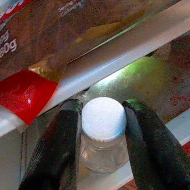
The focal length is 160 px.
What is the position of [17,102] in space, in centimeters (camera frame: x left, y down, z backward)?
(4.3, 0.4, -8.8)

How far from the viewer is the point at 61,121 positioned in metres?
0.077

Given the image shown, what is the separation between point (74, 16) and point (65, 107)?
0.159ft

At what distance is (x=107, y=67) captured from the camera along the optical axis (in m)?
0.099

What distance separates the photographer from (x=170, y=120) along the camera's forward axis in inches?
8.81

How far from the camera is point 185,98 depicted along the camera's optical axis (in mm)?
241

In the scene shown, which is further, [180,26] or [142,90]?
[142,90]

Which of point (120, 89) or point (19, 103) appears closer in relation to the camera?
point (19, 103)

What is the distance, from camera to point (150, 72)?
32.6cm

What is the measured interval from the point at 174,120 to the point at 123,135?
162 mm

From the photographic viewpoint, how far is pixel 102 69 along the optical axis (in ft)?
0.321

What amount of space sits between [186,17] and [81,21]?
75 mm

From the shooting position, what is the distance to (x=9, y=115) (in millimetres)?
94

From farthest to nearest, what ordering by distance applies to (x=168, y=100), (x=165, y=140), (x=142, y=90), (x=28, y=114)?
1. (x=142, y=90)
2. (x=168, y=100)
3. (x=28, y=114)
4. (x=165, y=140)

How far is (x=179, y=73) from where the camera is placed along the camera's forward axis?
11.30 inches

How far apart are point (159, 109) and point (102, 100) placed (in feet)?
0.584

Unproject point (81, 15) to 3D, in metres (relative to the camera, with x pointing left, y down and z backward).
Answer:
(0.006, -0.038, -0.076)
